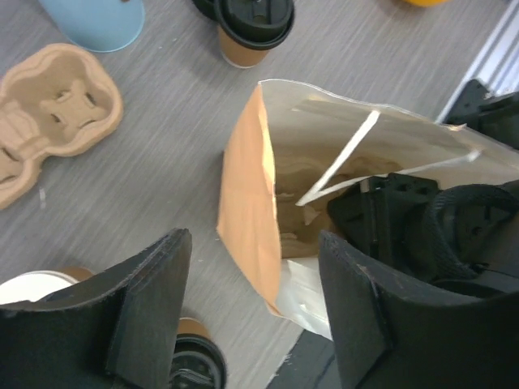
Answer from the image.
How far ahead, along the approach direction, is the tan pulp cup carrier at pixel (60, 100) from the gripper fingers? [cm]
24.0
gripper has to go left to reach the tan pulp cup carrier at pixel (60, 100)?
yes
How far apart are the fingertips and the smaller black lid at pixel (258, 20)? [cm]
26.8
